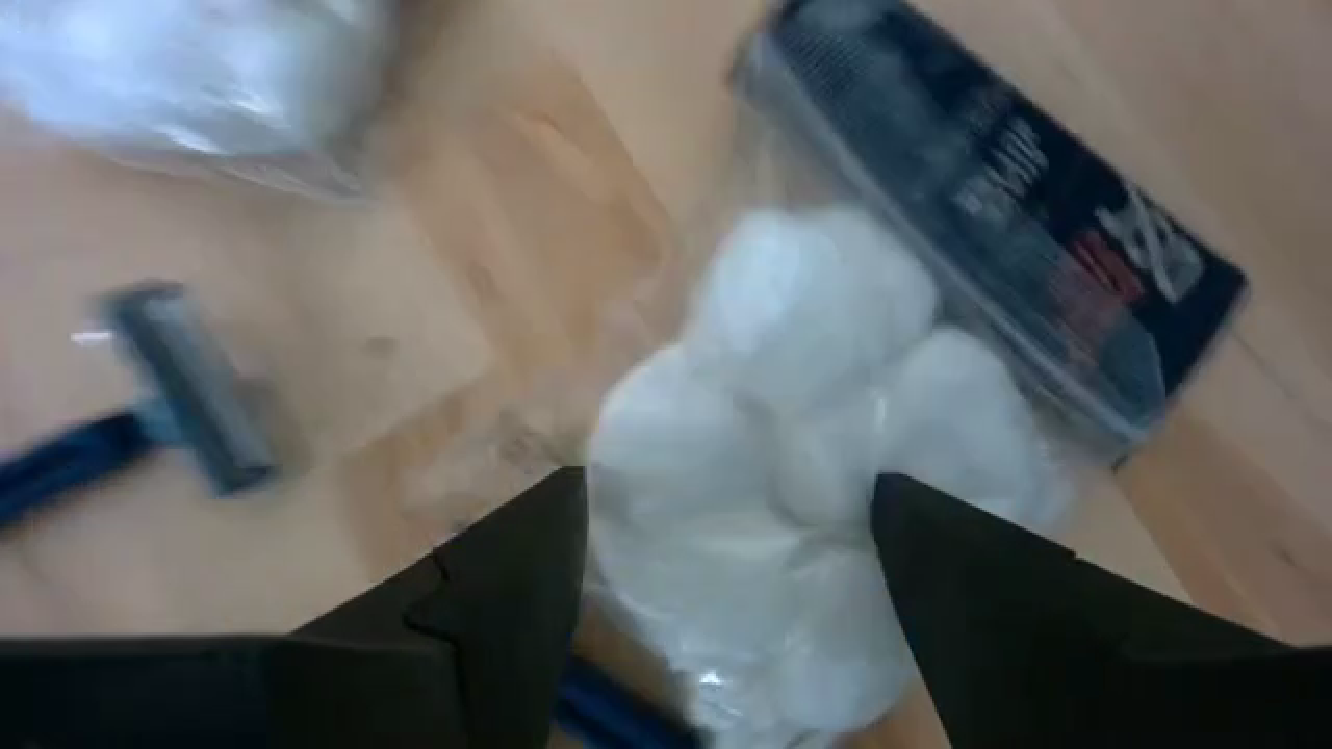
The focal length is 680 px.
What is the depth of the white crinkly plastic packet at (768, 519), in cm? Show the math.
Actual span ≈ 7.5 cm
Edge pixels: (658, 654), (935, 316)
Apparent span = sqrt((935 - 658)^2 + (654 - 316)^2) = 437 px
Depth = focal length * actual span / apparent span = 680 * 7.5 / 437 = 11.7 cm
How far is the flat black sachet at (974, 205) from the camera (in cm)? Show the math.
Actual span ≈ 3.3 cm
Edge pixels: (929, 261), (1047, 115)
Apparent span = sqrt((1047 - 929)^2 + (261 - 115)^2) = 188 px
Depth = focal length * actual span / apparent span = 680 * 3.3 / 188 = 11.9 cm
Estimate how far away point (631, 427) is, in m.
0.11
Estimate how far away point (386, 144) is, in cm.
13.2
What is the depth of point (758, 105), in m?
0.12
